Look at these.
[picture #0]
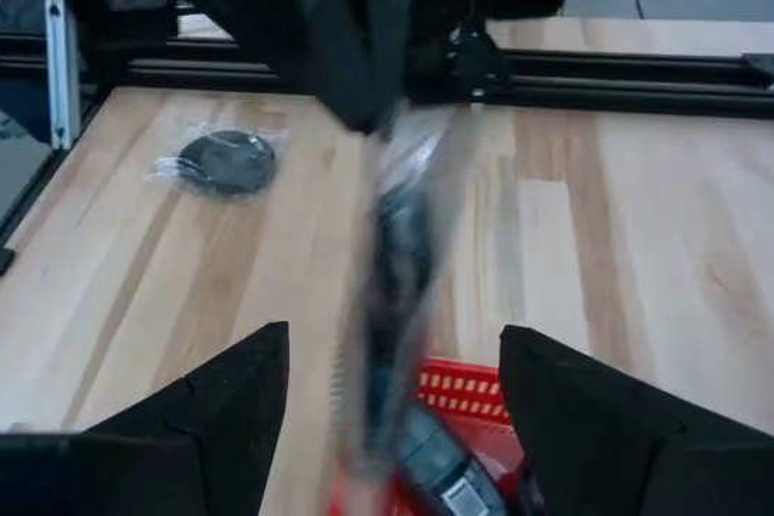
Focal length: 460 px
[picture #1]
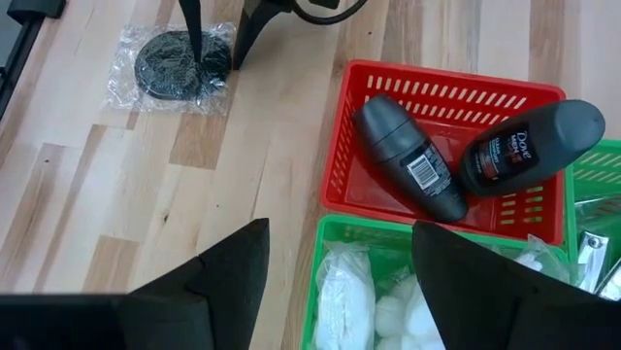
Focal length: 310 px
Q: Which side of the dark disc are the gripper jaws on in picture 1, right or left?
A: right
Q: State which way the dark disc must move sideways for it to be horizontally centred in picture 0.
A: right
